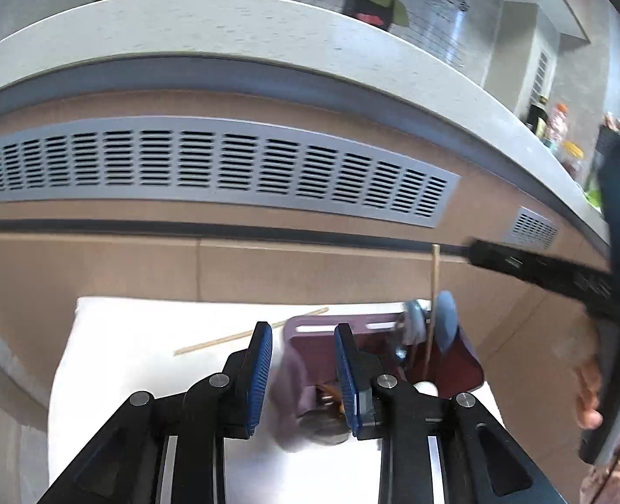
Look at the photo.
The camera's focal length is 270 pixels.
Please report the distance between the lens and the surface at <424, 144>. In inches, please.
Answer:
9.8 inches
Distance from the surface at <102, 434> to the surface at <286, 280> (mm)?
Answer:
282 millimetres
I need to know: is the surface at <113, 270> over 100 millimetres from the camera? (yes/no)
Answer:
yes
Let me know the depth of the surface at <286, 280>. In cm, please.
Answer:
32.2 centimetres
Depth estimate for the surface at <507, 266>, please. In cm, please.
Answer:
12.1 centimetres
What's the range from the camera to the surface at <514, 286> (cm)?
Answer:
53.9 centimetres
